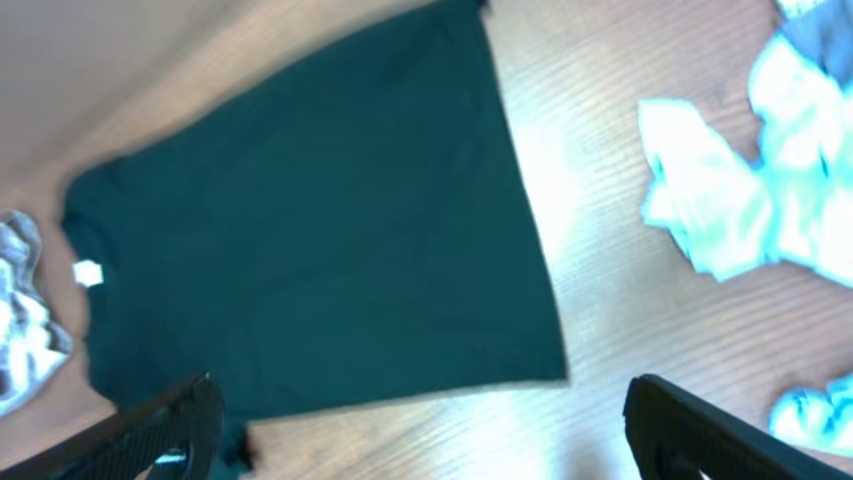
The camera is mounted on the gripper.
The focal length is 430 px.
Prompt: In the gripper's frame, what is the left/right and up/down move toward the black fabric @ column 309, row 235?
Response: Left: 13.4 cm, down: 13.4 cm

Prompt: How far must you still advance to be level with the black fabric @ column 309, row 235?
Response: About 38.6 cm

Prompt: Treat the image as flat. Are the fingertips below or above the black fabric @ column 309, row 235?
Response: Below

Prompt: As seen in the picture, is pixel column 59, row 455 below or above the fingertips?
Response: Below

